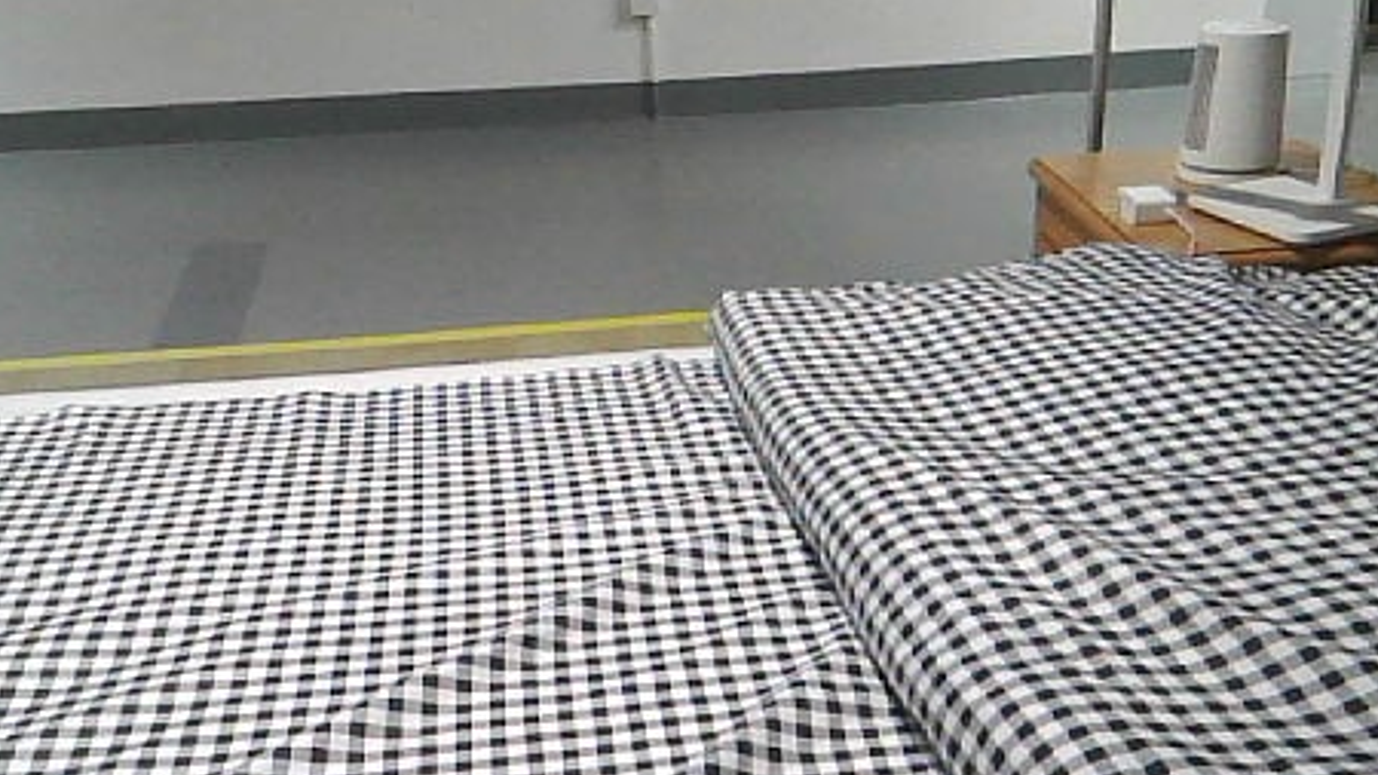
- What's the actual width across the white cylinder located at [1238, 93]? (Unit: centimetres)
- around 11.3 centimetres
